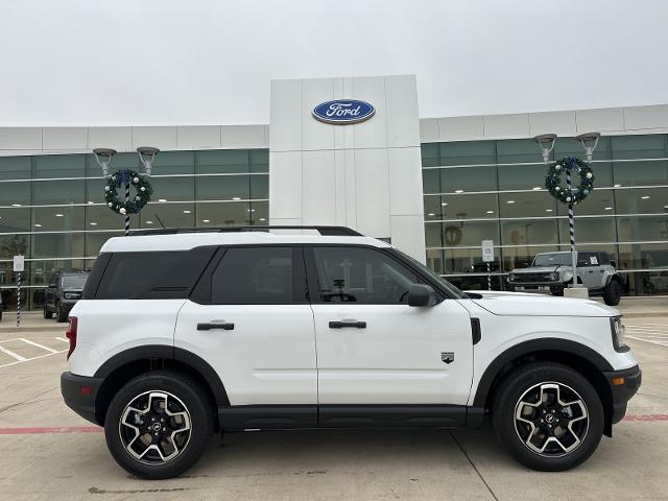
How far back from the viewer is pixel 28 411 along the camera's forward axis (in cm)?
609

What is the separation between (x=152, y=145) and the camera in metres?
23.9

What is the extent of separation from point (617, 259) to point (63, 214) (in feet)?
85.3

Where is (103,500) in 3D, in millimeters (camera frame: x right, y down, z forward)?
(-1641, 1783, 3545)

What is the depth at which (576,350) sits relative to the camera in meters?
3.83

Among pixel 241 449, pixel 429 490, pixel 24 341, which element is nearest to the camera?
pixel 429 490

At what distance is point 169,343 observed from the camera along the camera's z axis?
3.85 meters

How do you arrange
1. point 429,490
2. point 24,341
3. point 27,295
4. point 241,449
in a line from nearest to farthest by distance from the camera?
point 429,490
point 241,449
point 24,341
point 27,295

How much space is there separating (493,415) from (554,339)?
2.48 feet

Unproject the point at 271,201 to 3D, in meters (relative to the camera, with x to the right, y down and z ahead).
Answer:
(-2.38, -1.86, 19.03)

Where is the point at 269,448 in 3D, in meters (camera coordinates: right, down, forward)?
(-0.59, 1.81, 4.54)

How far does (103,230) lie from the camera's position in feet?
77.0

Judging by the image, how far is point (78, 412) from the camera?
3.96 m

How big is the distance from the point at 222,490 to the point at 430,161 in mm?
21526

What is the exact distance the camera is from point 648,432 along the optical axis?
4.77 metres

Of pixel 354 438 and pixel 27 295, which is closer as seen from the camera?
pixel 354 438

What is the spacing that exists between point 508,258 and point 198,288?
20.9 meters

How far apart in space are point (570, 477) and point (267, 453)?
246 centimetres

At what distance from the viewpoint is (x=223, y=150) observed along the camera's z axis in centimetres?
2388

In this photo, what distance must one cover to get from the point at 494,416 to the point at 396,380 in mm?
825

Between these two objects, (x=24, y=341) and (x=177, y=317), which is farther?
(x=24, y=341)

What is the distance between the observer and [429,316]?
3846mm

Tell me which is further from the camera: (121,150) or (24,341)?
(121,150)
